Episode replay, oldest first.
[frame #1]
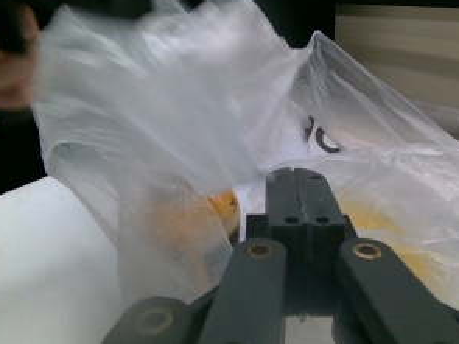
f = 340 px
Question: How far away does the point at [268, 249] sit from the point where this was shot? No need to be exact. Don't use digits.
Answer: Three inches.

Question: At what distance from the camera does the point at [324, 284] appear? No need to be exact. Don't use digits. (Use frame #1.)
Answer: Three inches.

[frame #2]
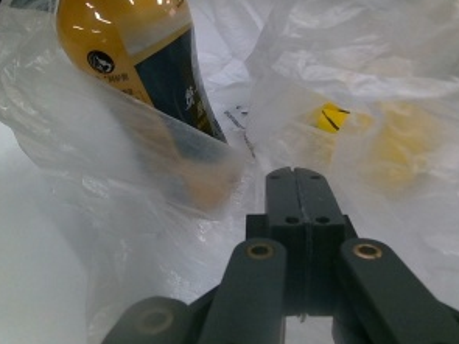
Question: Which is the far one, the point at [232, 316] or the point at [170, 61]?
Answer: The point at [170, 61].

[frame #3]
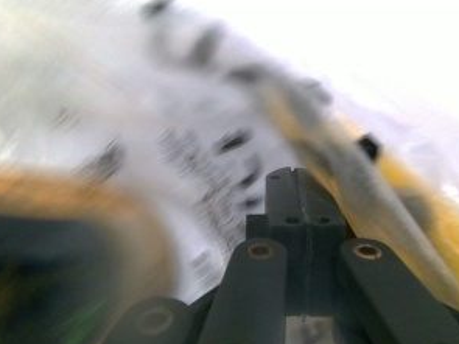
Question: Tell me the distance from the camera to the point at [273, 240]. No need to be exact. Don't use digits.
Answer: Three inches.

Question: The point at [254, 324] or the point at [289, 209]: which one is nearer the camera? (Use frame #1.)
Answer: The point at [254, 324].

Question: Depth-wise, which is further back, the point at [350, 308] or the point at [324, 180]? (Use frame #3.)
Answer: The point at [324, 180].

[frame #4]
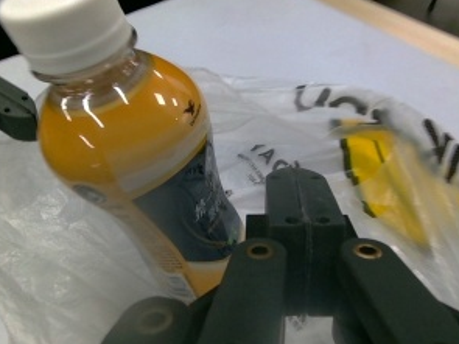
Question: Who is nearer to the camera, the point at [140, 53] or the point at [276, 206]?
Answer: The point at [276, 206].

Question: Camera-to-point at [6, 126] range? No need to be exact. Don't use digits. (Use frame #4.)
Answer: Eight inches.

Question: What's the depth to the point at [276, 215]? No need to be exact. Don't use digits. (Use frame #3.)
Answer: Three inches.

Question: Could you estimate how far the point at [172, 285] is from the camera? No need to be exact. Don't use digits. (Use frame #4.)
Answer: Seven inches.

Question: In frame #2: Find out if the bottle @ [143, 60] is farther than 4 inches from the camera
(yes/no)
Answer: Yes.

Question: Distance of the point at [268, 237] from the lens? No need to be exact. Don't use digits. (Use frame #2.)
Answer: Three inches.

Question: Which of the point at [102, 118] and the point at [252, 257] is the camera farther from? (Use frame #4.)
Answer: The point at [102, 118].

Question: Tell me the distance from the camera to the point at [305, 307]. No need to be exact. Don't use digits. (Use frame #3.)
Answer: Three inches.

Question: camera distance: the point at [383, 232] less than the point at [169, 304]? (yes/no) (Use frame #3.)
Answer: No.

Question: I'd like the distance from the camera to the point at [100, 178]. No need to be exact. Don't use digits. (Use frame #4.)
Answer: Four inches.

